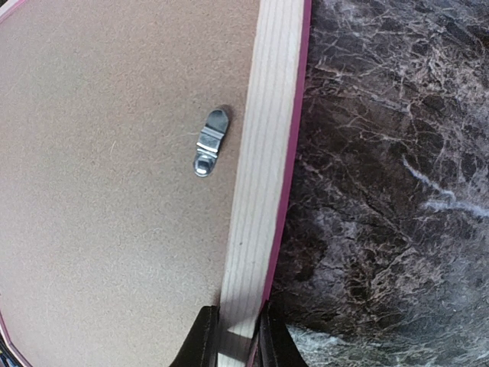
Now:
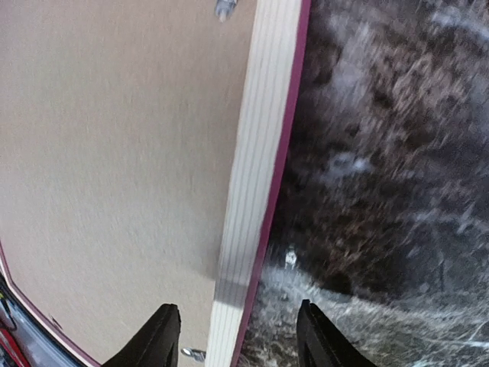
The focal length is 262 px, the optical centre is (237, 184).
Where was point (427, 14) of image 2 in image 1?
[420, 202]
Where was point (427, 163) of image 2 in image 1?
[395, 336]
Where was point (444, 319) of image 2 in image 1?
out of view
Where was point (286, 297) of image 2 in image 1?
out of view
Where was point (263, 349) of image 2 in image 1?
out of view
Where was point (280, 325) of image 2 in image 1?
out of view
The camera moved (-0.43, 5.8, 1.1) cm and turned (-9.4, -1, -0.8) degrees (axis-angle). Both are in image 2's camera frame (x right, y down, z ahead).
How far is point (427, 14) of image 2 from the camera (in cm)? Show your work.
Match in image 1: (420, 202)
Lens distortion: too large to triangulate
Depth: about 6.5 cm
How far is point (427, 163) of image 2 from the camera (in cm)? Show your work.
Match in image 1: (395, 336)
Lens distortion: too large to triangulate
Depth: about 8.0 cm
